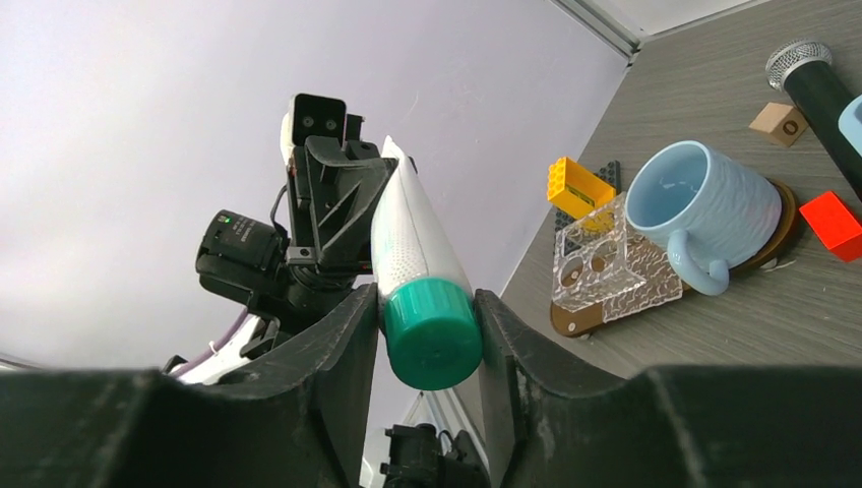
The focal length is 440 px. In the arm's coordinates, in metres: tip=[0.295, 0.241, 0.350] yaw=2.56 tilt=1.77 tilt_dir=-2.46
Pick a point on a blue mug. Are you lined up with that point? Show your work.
Blue mug: at (701, 203)
Spot straight below the gripper: (424, 295)
Gap right in the image ≈ 0.075 m
Gap up in the image ≈ 0.208 m
Image right, in the arm's axes = (cos(yaw), sin(yaw)) = (cos(2.56), sin(2.56)) = (-0.836, 0.549)
Image up, in the arm's axes = (-sin(yaw), cos(yaw)) = (-0.549, -0.836)
Move = gap right · image right + gap up · image up = 0.075 · (-0.836, 0.549) + 0.208 · (-0.549, -0.836) = (-0.177, -0.133) m
Goal = tip + move = (0.295, 0.241) + (-0.177, -0.133) = (0.118, 0.108) m
Distance to move = √((-0.177)² + (-0.133)²) = 0.221 m
Lined up (within 0.02 m)? 0.221 ≥ 0.02, so no
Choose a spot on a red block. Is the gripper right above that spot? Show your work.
Red block: at (836, 226)
Spot straight below the gripper: (424, 295)
Gap right in the image ≈ 0.121 m
Gap up in the image ≈ 0.182 m
Image right, in the arm's axes = (cos(yaw), sin(yaw)) = (cos(2.56), sin(2.56)) = (-0.836, 0.549)
Image up, in the arm's axes = (-sin(yaw), cos(yaw)) = (-0.549, -0.836)
Move = gap right · image right + gap up · image up = 0.121 · (-0.836, 0.549) + 0.182 · (-0.549, -0.836) = (-0.201, -0.086) m
Goal = tip + move = (0.295, 0.241) + (-0.201, -0.086) = (0.094, 0.155) m
Distance to move = √((-0.201)² + (-0.086)²) = 0.219 m
Lined up (within 0.02 m)? 0.219 ≥ 0.02, so no
